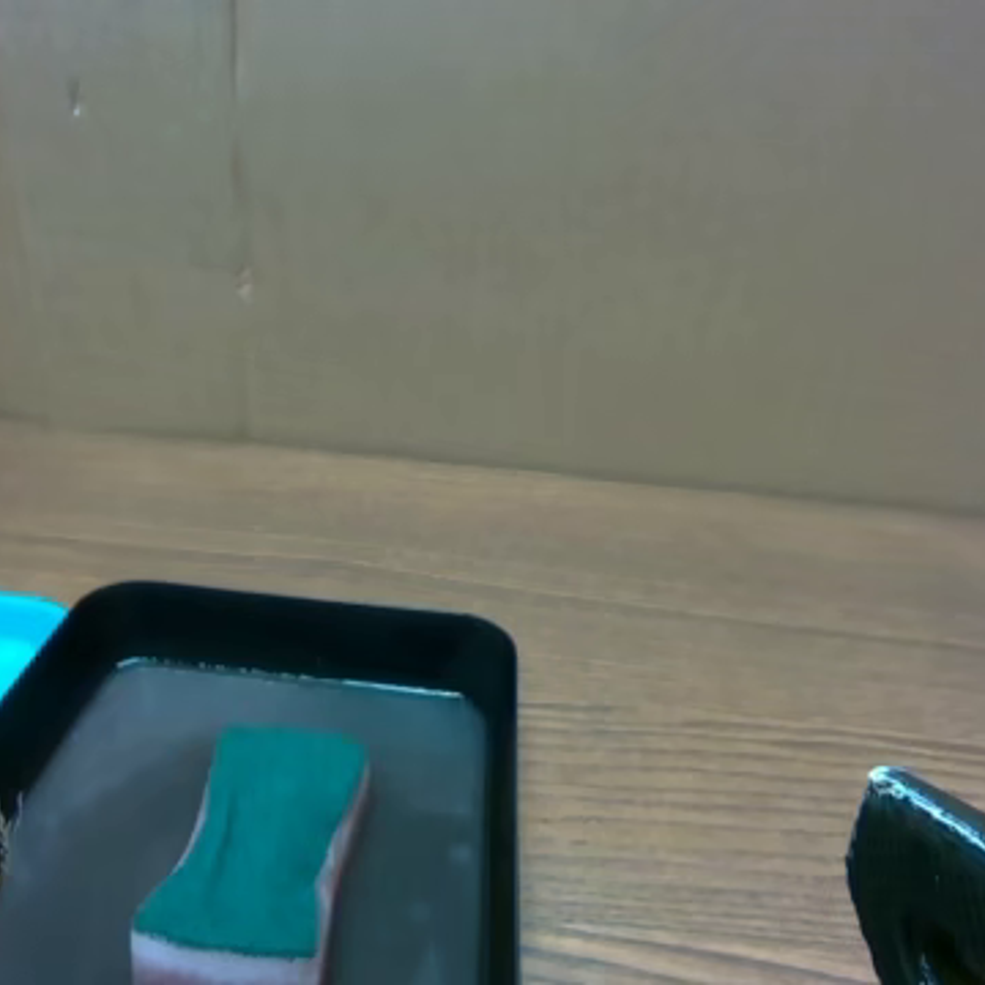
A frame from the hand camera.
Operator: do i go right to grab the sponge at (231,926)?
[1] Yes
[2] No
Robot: [2]
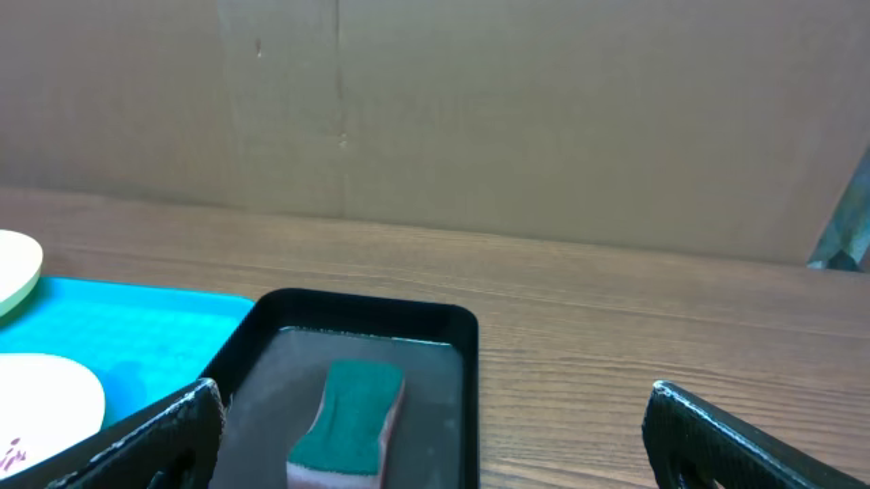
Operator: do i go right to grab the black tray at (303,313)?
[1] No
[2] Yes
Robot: [1]
